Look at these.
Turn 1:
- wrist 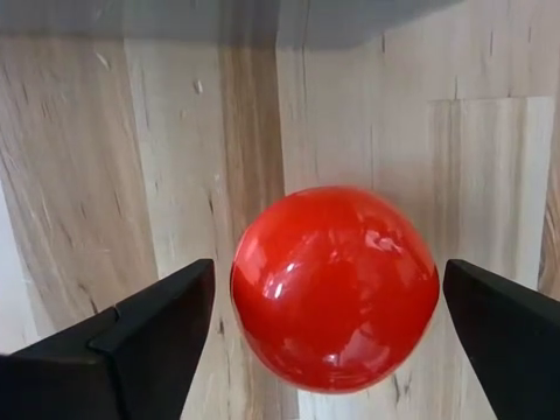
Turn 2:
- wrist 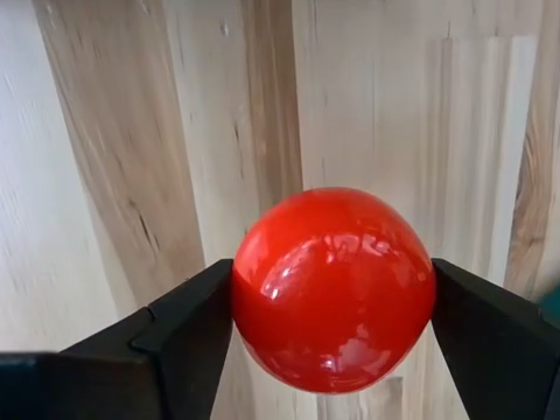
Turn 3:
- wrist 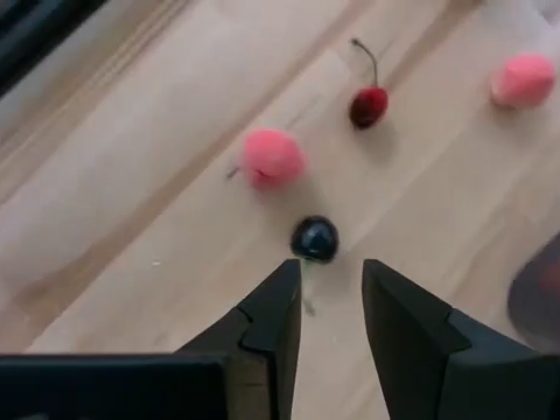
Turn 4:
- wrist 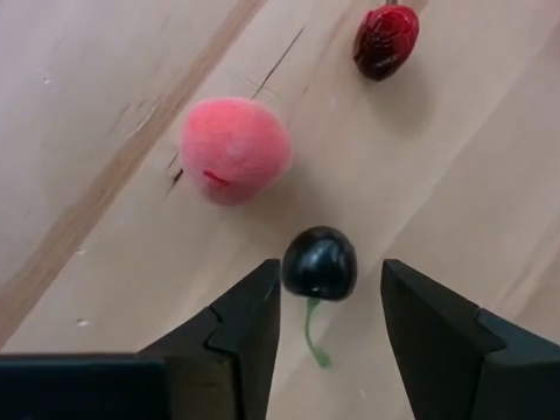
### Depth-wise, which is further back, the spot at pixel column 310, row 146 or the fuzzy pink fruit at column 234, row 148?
The spot at pixel column 310, row 146.

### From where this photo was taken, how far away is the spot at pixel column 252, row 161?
Around 0.103 meters.

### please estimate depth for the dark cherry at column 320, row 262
Around 0.119 meters.

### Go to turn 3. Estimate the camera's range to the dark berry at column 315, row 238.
Around 0.189 meters.

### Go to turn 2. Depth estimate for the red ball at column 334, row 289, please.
Around 0.087 meters.

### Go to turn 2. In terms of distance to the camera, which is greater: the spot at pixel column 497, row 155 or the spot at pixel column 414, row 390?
The spot at pixel column 414, row 390.

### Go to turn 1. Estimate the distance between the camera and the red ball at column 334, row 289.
Around 0.087 meters.

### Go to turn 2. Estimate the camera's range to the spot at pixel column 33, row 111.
Around 0.147 meters.

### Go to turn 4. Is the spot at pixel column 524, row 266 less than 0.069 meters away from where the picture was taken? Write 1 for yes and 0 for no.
0

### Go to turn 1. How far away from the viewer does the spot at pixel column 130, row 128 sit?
Around 0.119 meters.

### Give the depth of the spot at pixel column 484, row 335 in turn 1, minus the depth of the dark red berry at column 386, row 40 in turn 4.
-0.030 meters.

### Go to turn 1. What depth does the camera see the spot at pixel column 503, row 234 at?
Around 0.125 meters.

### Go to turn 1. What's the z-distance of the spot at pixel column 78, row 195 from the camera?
Around 0.124 meters.

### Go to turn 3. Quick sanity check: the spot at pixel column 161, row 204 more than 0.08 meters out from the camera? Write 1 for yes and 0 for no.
1

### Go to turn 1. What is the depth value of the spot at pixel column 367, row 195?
Around 0.100 meters.

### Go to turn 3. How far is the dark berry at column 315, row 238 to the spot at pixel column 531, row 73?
Around 0.148 meters.

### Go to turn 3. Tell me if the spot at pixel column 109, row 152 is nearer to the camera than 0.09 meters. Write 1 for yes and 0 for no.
0

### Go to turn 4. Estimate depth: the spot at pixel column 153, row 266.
Around 0.134 meters.

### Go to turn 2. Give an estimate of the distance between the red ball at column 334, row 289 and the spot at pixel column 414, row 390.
Around 0.135 meters.

